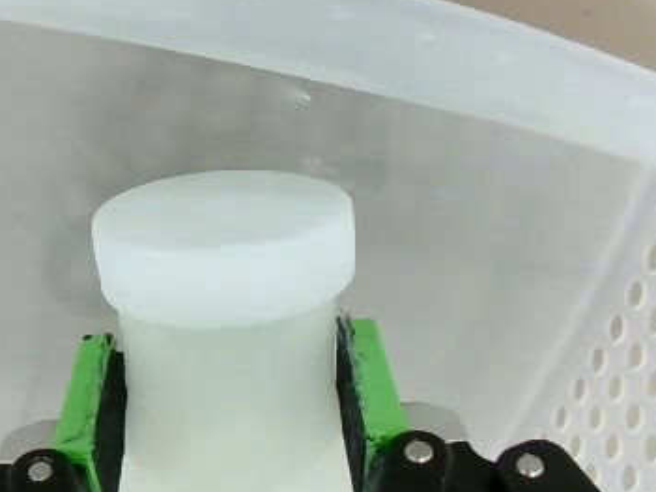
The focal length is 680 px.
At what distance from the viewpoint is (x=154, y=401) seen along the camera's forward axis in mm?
127

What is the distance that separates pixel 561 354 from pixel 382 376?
9.9 centimetres

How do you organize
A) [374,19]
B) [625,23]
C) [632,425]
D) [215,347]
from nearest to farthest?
[374,19], [215,347], [625,23], [632,425]

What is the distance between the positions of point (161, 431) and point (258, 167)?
0.213ft

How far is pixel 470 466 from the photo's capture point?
4.18 inches

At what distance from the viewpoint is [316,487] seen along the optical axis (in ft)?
0.450

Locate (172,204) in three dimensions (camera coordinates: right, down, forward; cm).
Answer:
(-2.9, -0.8, 12.7)

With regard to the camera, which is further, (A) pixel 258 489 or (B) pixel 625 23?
(B) pixel 625 23

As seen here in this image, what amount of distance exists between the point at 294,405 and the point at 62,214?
75 millimetres

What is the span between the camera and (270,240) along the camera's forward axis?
0.391 feet

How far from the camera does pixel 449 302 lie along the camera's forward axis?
0.187m

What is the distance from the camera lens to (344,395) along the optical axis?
0.132 meters

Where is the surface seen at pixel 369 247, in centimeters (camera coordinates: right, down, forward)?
(1.1, 0.1, 17.4)

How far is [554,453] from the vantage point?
0.338ft

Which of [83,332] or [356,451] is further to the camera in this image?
[83,332]

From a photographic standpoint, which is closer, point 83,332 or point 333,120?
point 333,120

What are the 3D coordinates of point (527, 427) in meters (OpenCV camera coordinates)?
(0.068, 0.060, 0.216)

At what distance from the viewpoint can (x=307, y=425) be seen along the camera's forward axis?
0.134 m

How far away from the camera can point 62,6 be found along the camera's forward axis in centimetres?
6.5

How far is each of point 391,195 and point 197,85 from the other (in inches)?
2.15

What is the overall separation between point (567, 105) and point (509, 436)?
0.547 feet

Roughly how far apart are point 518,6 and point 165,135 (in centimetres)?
8.7

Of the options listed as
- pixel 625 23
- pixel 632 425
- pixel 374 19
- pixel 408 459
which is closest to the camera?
pixel 374 19
